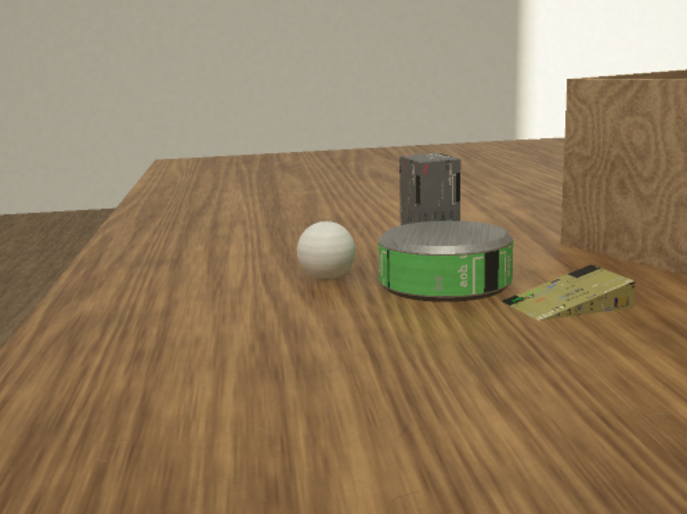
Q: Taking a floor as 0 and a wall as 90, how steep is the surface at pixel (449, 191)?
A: around 90°
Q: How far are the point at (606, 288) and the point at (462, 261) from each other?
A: around 8 centimetres
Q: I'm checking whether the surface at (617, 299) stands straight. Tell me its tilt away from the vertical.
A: around 0°
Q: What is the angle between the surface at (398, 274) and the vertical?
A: around 0°
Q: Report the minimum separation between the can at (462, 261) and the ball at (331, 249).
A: around 2 centimetres
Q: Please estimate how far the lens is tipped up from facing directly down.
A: around 76°
